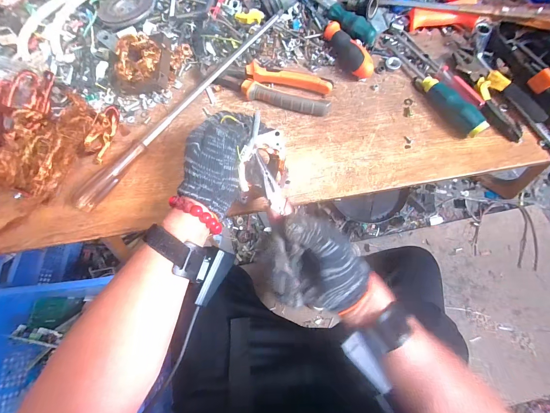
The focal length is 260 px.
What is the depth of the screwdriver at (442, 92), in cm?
38.3
